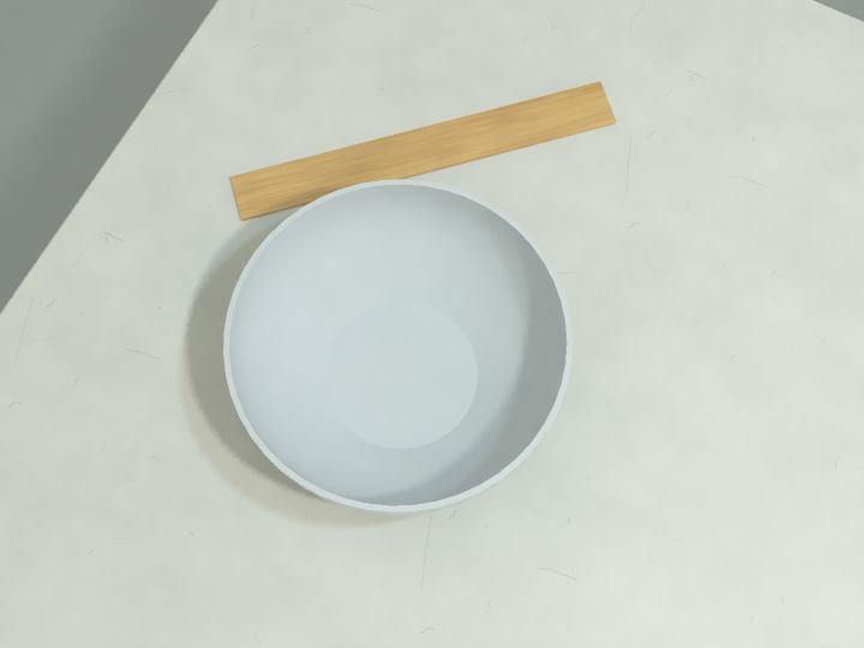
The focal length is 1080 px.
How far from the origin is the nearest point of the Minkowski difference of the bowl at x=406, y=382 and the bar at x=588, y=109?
around 5.3 cm

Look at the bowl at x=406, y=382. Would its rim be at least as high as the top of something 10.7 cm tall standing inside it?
nope

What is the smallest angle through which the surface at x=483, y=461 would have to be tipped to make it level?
around 48°

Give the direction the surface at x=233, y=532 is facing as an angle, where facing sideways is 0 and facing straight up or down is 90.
around 90°

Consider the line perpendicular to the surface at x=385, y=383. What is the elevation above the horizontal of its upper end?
around 90°

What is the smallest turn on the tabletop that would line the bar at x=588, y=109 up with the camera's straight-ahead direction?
around 74°

